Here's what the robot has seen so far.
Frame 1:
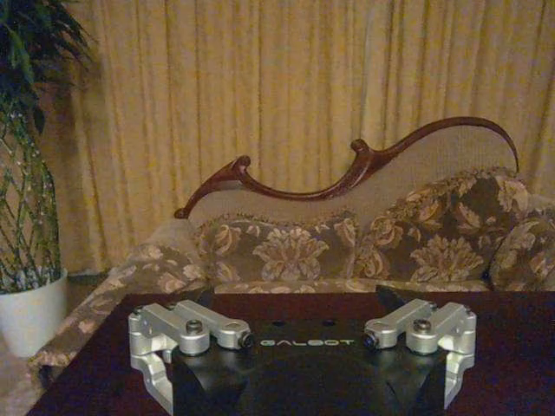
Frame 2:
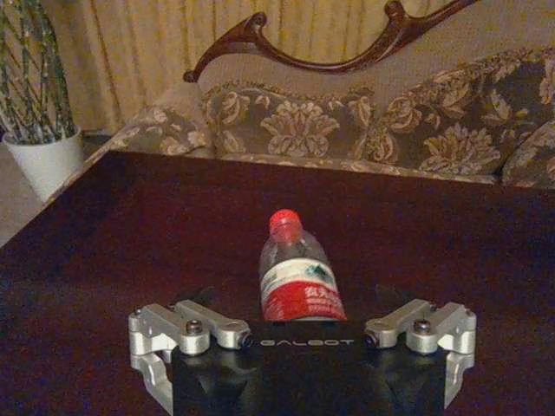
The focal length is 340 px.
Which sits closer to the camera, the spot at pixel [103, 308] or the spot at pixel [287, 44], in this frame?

spot at pixel [103, 308]

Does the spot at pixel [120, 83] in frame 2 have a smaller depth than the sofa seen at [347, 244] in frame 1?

No

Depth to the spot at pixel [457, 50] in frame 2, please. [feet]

4.6

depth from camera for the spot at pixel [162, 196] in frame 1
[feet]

7.3

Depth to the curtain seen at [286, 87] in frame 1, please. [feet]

6.7

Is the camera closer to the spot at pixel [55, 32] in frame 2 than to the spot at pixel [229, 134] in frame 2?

No

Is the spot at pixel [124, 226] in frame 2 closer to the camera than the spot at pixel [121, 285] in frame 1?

Yes

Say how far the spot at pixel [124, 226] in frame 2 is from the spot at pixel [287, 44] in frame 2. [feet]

6.2

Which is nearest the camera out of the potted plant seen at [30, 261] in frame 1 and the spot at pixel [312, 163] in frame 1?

potted plant seen at [30, 261] in frame 1

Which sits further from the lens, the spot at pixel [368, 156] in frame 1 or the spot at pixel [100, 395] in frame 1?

spot at pixel [368, 156] in frame 1

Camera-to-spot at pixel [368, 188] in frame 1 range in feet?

5.5

